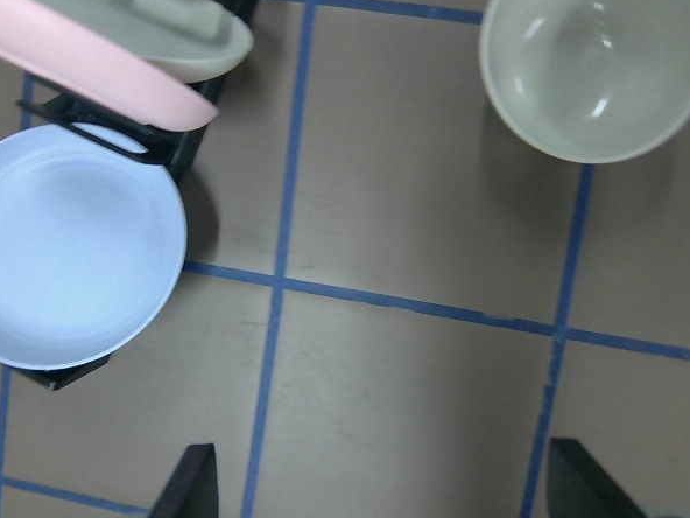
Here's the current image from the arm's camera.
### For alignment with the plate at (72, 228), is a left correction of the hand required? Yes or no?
yes

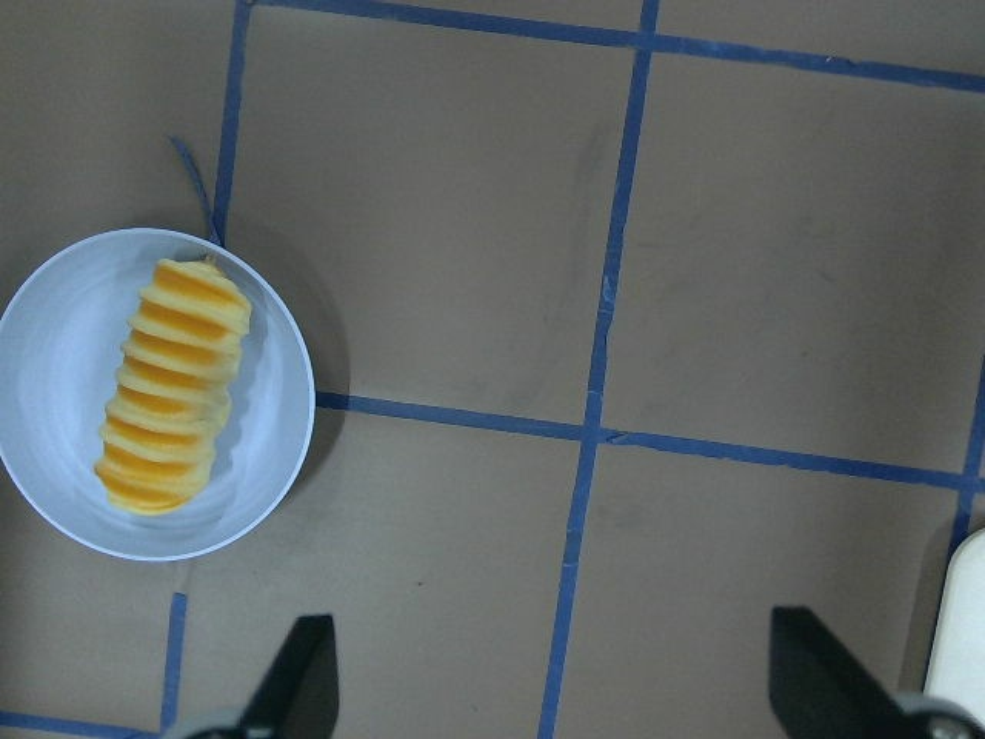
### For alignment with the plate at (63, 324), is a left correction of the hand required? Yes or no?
yes

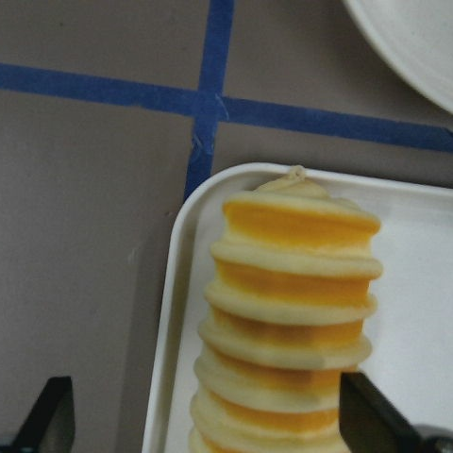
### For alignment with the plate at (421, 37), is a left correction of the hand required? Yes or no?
no

